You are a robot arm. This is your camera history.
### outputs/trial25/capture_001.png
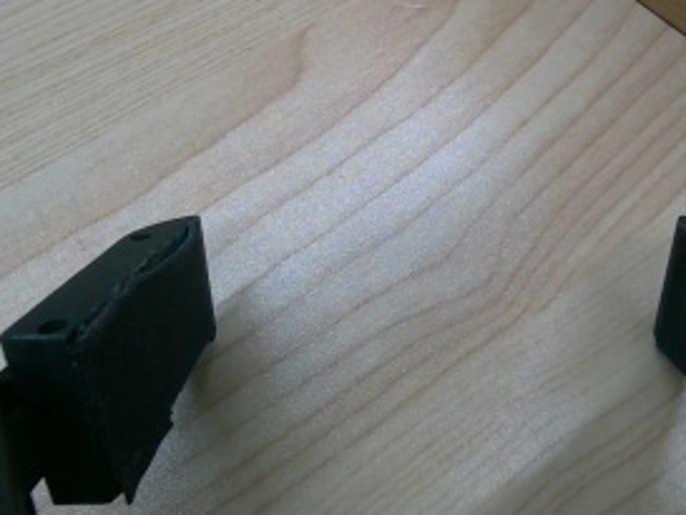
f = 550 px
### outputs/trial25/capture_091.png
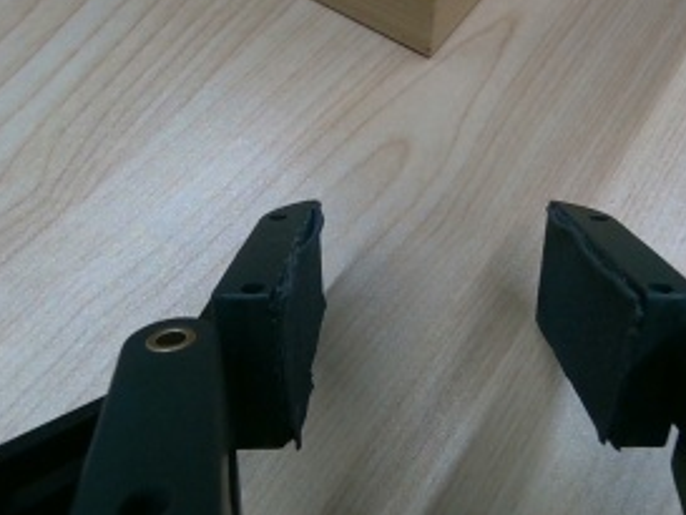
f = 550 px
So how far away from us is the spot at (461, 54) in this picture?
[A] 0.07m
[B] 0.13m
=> [B] 0.13m
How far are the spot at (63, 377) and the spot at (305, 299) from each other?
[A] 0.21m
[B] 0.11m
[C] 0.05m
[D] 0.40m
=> [C] 0.05m
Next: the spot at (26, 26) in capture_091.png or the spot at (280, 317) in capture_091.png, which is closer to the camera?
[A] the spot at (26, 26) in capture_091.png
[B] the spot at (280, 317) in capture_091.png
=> [B] the spot at (280, 317) in capture_091.png
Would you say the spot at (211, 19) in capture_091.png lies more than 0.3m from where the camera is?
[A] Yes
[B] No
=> [B] No
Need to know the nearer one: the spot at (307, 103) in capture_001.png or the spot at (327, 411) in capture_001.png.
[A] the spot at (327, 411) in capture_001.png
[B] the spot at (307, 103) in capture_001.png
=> [A] the spot at (327, 411) in capture_001.png
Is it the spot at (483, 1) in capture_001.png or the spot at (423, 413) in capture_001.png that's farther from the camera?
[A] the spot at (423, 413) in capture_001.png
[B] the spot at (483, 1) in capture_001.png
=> [B] the spot at (483, 1) in capture_001.png
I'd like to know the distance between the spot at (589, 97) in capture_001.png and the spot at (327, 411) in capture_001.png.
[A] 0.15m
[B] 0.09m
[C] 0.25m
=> [B] 0.09m
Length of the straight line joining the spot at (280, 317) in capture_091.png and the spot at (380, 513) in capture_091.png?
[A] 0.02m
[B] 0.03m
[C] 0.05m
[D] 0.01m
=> [C] 0.05m
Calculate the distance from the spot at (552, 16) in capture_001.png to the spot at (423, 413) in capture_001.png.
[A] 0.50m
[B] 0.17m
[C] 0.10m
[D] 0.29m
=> [C] 0.10m
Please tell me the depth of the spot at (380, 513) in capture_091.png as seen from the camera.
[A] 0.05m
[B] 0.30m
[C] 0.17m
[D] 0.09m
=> [D] 0.09m
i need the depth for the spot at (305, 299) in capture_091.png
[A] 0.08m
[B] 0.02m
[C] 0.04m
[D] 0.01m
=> [A] 0.08m
